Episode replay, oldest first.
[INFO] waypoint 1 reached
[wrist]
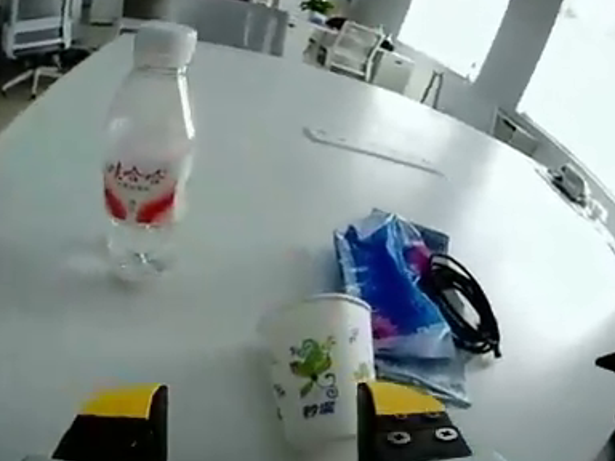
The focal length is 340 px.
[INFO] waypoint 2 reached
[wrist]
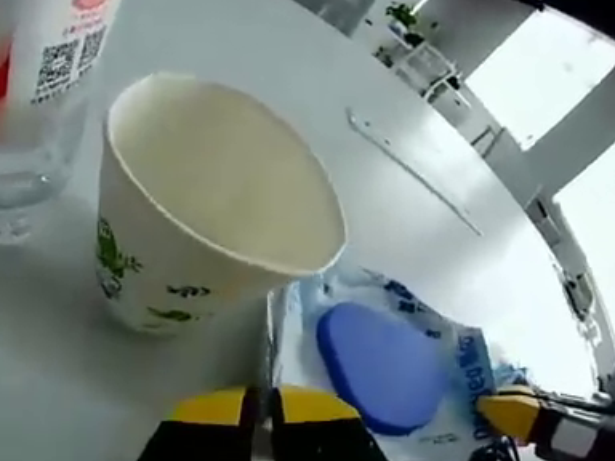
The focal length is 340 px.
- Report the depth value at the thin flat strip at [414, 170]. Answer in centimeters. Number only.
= 43.2
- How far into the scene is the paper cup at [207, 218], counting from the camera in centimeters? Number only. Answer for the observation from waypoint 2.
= 12.3
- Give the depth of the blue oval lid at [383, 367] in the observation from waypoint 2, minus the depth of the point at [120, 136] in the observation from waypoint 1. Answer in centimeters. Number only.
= 2.5
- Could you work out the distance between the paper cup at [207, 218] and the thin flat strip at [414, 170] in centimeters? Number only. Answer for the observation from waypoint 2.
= 36.5
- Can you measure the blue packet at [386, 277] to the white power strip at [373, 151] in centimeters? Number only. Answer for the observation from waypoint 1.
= 35.0
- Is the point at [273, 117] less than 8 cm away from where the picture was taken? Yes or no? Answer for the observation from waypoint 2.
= No.
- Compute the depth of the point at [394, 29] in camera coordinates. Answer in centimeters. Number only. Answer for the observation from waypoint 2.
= 293.3
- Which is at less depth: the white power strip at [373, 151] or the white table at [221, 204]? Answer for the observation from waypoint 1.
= white table
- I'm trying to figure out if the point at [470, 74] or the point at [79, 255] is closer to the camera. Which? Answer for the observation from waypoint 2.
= point at [79, 255]
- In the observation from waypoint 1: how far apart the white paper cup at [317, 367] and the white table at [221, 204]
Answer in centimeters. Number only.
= 20.6
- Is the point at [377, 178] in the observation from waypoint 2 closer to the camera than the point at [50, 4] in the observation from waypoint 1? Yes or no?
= Yes.
